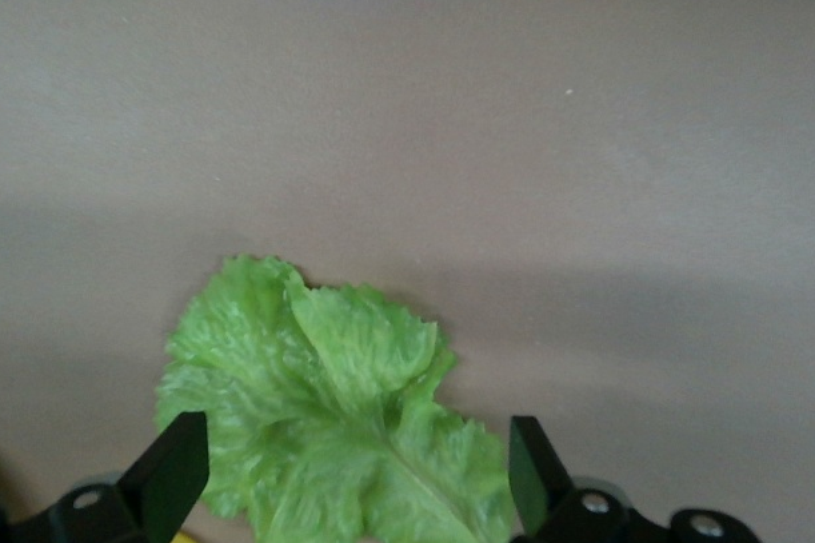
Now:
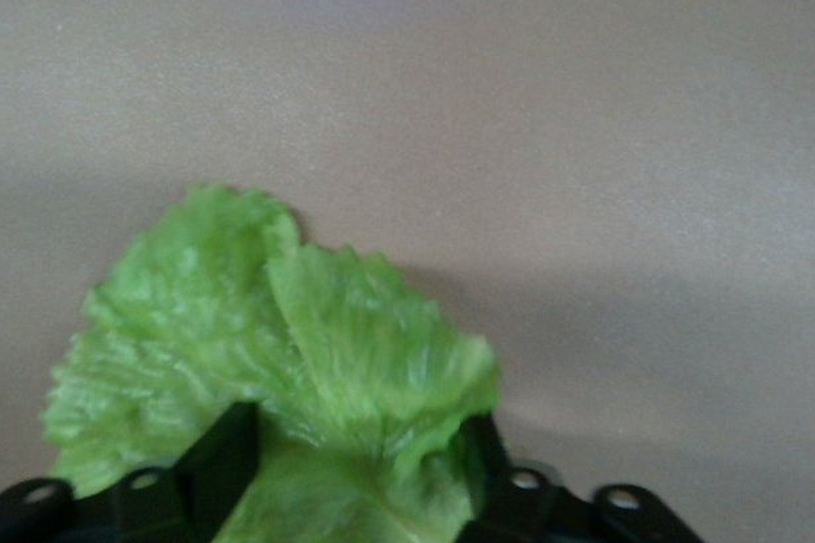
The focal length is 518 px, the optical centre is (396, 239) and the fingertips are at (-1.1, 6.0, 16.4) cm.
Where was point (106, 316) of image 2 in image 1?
[182, 353]
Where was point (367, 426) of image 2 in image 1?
[374, 403]
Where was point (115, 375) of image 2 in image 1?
[192, 393]
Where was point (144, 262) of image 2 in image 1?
[203, 315]
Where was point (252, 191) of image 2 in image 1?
[269, 256]
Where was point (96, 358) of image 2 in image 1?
[179, 382]
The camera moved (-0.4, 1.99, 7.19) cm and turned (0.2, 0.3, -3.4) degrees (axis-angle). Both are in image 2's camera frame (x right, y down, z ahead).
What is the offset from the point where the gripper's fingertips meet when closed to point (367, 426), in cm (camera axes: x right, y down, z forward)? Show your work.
Match in image 1: (374, 403)
Lens distortion: small, but the parallax is too slight for a reliable depth
Depth by eye: about 13.2 cm
Right of the camera = (x - centre x) * depth / focal length = (367 - 396) * 13.2 / 518 = -0.7 cm
Down from the camera = (y - centre y) * depth / focal length = (426 - 239) * 13.2 / 518 = 4.8 cm
From the fingertips = (right, down, depth) - fingertips = (-0.7, 4.8, 13.2) - (-1.1, 6.0, 16.4) = (0.4, -1.2, -3.2) cm
If I closed now, would that point be between the fingertips? maybe
